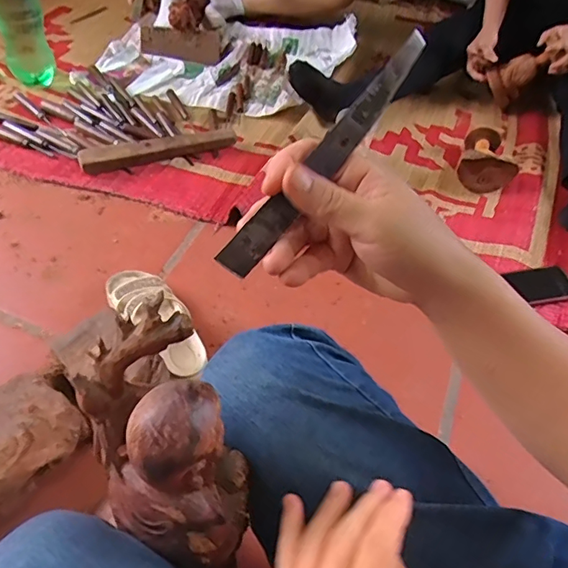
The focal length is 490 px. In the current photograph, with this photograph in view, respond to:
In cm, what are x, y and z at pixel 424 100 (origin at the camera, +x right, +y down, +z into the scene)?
(36.8, -48.0, 128.9)

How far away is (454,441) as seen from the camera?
27.51 inches

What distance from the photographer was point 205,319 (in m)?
0.780

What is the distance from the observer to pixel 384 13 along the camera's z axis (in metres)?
1.639

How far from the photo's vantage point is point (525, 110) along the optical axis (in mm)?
1296

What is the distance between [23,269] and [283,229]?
2.279 ft

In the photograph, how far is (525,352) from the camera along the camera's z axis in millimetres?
301

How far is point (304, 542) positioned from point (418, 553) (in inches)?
3.81

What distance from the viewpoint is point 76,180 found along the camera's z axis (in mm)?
959

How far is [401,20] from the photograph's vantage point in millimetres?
1619

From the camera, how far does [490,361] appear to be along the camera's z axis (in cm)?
30.9

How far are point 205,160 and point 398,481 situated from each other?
849mm

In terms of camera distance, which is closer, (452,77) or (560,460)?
(560,460)

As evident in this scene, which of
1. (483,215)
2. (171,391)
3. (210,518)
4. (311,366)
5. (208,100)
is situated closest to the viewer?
(171,391)

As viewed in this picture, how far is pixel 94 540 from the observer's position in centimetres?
30.6

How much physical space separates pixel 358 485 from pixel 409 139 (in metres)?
0.990

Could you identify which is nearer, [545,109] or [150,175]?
[150,175]

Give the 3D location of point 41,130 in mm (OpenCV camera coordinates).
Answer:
(-505, -321, 1031)

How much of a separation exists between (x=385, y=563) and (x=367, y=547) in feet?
0.038

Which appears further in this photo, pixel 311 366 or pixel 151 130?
pixel 151 130

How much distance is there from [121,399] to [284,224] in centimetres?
14.6

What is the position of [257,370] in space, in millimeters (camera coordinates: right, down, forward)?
(-19, 62, 353)

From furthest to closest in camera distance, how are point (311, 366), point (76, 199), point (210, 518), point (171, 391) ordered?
point (76, 199), point (311, 366), point (210, 518), point (171, 391)
